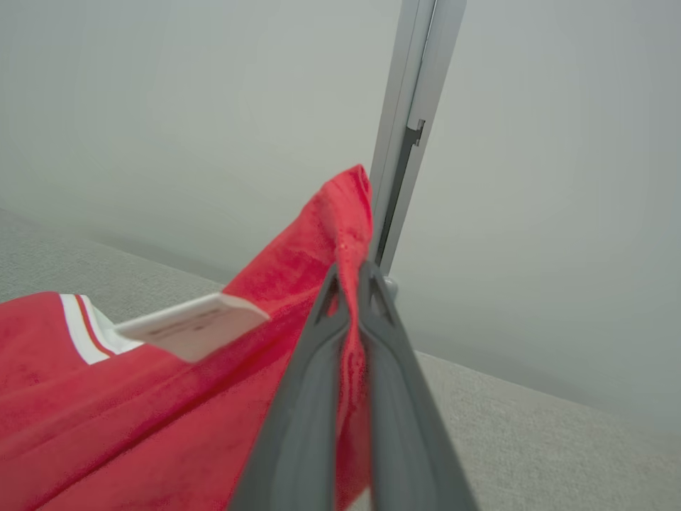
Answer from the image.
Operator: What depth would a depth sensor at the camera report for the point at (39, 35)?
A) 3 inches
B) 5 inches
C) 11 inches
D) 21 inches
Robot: D)
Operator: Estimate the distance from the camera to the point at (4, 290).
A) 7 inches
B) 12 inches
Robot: B)
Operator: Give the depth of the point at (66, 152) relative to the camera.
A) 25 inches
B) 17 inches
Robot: A)
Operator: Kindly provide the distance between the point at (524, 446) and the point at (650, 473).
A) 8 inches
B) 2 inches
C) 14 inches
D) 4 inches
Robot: D)
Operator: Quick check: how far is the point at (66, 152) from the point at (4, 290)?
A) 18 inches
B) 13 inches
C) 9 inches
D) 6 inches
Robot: A)
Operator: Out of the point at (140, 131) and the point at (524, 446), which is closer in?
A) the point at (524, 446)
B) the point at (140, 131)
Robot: A)
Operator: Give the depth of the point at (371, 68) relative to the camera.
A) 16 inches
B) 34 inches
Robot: A)
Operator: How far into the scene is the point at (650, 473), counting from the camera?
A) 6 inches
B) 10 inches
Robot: B)
